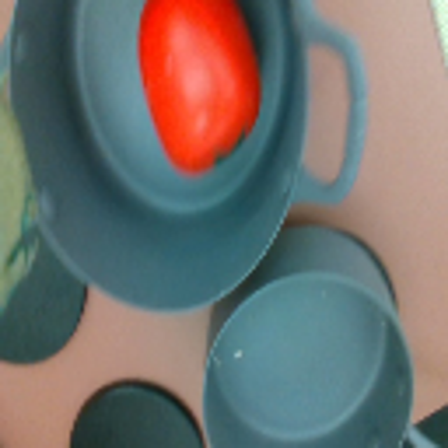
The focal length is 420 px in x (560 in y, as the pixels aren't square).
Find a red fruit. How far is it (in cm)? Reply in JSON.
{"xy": [197, 61], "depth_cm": 21.0}
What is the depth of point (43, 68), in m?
0.218
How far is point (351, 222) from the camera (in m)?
0.271
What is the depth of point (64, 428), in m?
0.322
